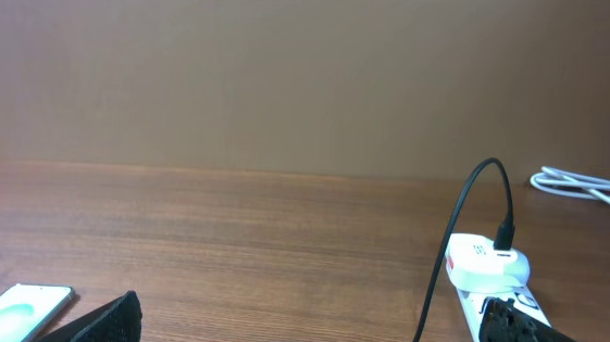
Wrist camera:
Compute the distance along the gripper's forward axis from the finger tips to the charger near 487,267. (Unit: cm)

19.0

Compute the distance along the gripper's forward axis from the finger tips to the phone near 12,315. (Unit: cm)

17.3

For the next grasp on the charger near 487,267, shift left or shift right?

right

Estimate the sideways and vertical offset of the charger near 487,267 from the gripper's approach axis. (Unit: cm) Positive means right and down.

(16.0, 13.0)

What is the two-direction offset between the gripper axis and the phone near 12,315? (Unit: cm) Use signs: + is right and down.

(-28.1, 17.4)

